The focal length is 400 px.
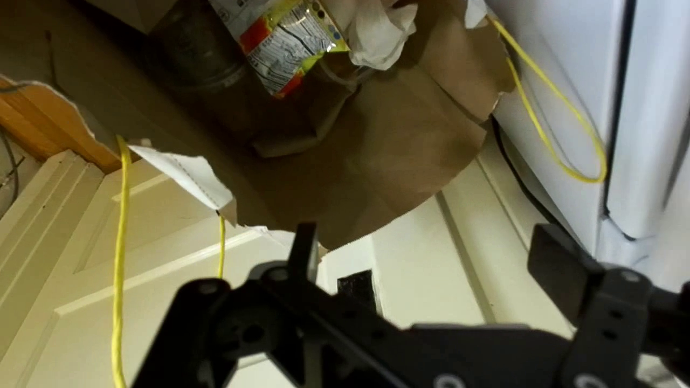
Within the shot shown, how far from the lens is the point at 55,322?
2.721 feet

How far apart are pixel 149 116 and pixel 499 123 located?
14.68 inches

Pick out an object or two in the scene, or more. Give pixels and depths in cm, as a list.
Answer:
- brown paper bag (372, 157): 43.9 cm
- dark jar-like container (199, 54): 36.8 cm
- yellow packet (294, 45): 35.5 cm

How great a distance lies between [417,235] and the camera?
44.2 cm

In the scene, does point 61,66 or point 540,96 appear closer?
point 61,66

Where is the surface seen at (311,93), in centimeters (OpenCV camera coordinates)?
(-4.1, -11.5, 44.4)

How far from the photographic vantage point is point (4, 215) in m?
1.019

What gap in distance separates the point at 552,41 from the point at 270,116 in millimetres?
293

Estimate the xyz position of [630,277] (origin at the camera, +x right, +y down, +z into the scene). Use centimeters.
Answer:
(8.1, 2.4, 11.4)

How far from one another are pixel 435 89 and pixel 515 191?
145 mm

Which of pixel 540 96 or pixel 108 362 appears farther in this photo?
pixel 108 362

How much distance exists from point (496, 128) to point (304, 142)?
235 mm

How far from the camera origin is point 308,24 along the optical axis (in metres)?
0.339

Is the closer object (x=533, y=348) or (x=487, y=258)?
(x=533, y=348)

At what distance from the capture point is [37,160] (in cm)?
119.1

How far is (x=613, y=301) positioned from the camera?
96 mm

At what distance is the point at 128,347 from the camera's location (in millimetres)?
695

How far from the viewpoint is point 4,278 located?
87.7 cm
